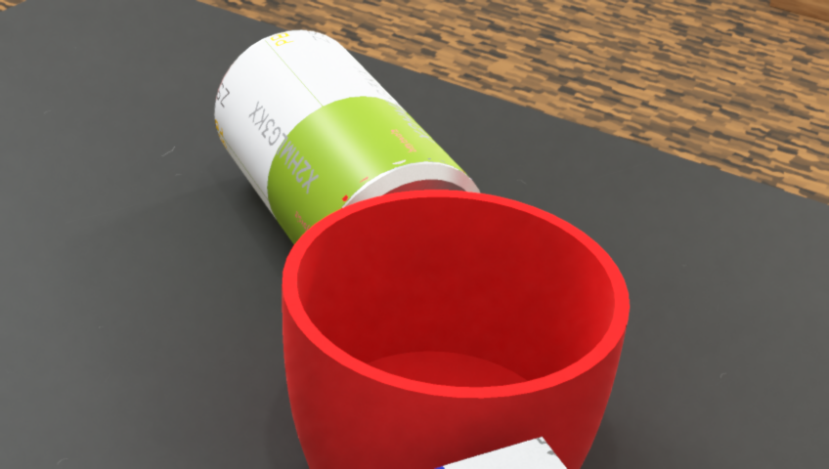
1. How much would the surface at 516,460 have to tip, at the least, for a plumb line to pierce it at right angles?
0 degrees.
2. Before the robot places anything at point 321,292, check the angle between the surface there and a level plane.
87 degrees.
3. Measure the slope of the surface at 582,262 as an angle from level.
90 degrees.
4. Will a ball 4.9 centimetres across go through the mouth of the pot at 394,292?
Yep.
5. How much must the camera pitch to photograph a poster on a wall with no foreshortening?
34 degrees.
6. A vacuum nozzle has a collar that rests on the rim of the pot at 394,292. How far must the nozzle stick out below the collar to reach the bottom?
6.2 centimetres.
